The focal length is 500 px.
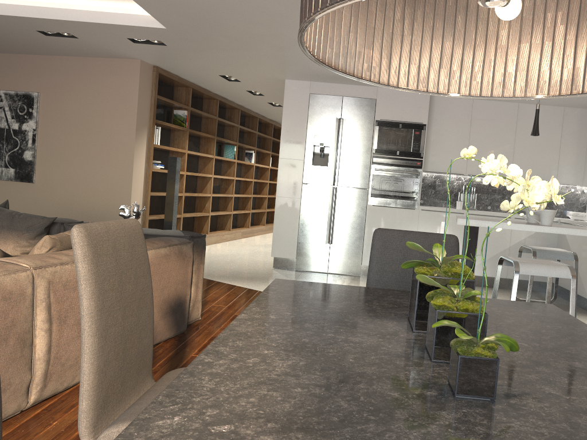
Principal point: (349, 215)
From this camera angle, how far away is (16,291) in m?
2.10

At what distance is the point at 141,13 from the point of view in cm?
491

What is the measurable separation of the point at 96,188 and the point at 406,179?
3968 mm

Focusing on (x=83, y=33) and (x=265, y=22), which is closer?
(x=265, y=22)

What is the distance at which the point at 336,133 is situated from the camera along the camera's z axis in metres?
6.62

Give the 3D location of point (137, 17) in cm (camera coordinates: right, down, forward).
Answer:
(-201, -188, 480)

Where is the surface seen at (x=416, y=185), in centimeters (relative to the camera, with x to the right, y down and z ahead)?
(89, -38, 664)

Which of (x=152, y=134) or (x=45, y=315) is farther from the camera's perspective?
(x=152, y=134)

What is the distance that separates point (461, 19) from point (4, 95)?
24.5 ft

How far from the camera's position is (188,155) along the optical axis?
8081 millimetres

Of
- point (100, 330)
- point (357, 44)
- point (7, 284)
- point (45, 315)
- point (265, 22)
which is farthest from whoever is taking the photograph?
point (265, 22)

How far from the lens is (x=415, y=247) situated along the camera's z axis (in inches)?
53.6

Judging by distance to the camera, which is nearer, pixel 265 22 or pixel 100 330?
pixel 100 330

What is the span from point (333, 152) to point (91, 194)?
10.3 ft

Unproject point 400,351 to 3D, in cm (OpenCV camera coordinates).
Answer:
(12, 31, 114)

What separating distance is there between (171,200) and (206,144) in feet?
14.3

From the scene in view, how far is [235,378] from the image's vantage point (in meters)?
0.90

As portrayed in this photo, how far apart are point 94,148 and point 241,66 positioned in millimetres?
2147

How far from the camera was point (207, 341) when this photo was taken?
3.45 meters

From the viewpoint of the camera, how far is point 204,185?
840 cm

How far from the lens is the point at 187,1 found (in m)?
4.01

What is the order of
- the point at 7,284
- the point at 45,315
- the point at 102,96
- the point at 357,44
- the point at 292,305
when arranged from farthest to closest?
the point at 102,96 → the point at 45,315 → the point at 7,284 → the point at 292,305 → the point at 357,44

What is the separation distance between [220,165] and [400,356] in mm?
8599
